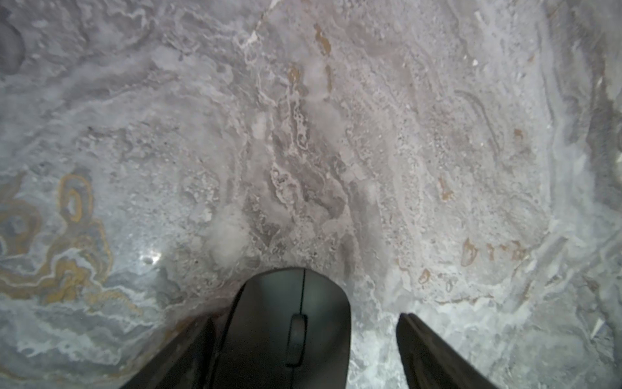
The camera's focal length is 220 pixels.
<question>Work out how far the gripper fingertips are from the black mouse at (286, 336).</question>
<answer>0.011m</answer>
